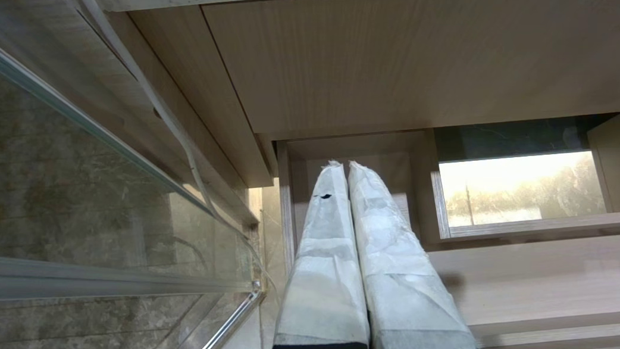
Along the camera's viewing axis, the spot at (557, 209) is 0.800 m out.
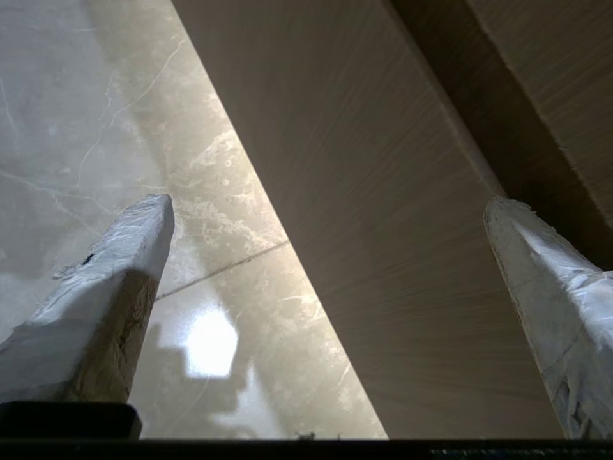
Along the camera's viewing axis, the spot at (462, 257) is 0.186 m out.
